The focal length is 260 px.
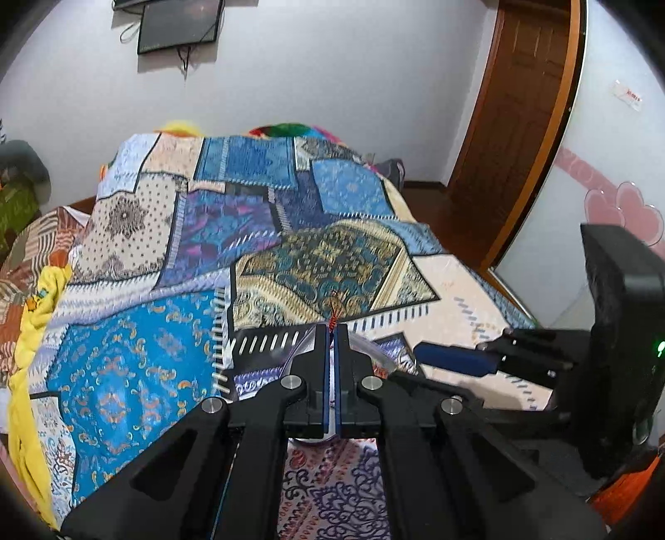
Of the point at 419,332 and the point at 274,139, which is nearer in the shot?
the point at 419,332

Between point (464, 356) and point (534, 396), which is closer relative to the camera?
point (464, 356)

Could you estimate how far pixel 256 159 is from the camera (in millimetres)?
617

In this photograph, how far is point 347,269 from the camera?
29.5cm

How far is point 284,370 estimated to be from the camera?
202 mm

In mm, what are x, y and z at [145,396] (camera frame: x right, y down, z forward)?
(-169, 116, 161)

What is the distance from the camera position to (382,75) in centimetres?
125.0

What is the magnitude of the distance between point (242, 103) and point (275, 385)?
143.7 centimetres

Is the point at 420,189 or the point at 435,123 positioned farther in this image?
the point at 420,189

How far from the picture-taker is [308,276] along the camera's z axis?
0.886 feet

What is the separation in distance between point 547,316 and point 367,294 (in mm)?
1184

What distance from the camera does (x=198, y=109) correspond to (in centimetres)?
99.5

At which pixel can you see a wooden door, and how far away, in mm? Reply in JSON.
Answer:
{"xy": [523, 116], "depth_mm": 1173}

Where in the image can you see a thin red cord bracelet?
[332,317]

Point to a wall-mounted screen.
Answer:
(179, 20)

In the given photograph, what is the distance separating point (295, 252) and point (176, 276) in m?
0.184

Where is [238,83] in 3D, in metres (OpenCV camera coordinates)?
(-0.487, -0.946, 0.996)

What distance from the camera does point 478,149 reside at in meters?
1.638

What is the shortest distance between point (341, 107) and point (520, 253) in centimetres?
129.7

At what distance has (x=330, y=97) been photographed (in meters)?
1.260
